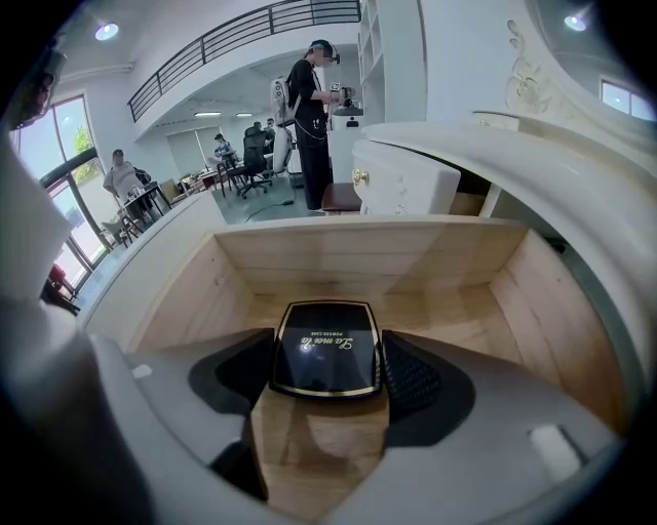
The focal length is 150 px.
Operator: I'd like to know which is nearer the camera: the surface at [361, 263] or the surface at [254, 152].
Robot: The surface at [361, 263]
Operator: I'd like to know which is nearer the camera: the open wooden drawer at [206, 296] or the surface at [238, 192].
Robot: The open wooden drawer at [206, 296]
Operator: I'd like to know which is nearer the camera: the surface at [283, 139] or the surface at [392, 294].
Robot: The surface at [392, 294]
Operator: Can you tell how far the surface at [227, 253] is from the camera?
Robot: 11.5 centimetres
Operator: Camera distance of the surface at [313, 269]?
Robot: 11.9 centimetres
